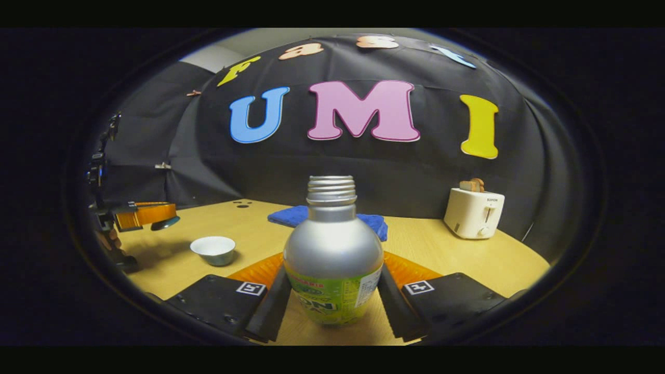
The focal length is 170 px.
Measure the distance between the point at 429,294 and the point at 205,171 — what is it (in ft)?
3.030

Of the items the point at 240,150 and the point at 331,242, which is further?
the point at 240,150

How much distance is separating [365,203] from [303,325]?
51.6cm

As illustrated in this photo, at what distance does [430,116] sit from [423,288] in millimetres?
581

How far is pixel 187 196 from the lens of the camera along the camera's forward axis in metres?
0.656

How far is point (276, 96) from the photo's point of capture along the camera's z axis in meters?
0.572

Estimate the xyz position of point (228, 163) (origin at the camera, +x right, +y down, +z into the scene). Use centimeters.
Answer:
(-46.4, -21.0, 68.1)

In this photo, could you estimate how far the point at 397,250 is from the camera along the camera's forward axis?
0.321 meters

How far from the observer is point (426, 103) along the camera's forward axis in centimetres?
40.2

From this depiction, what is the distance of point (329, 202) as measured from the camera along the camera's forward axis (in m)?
0.094

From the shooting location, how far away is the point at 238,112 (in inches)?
24.00

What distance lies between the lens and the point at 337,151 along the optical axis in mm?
573

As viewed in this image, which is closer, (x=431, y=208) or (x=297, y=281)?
(x=297, y=281)

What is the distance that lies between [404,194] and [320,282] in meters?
0.532

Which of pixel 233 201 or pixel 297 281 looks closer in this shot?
pixel 297 281

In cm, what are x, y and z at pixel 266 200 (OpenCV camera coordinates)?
(-28.4, -1.8, 75.6)

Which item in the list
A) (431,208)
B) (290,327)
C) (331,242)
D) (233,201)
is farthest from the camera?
(233,201)

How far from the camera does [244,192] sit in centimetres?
74.0

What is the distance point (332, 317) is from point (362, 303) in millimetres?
27

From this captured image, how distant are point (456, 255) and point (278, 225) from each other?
467 mm

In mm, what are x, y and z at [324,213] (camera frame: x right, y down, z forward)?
(-2, 6, 96)

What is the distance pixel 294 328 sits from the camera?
12.7cm

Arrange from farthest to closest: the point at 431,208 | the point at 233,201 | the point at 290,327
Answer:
1. the point at 233,201
2. the point at 431,208
3. the point at 290,327
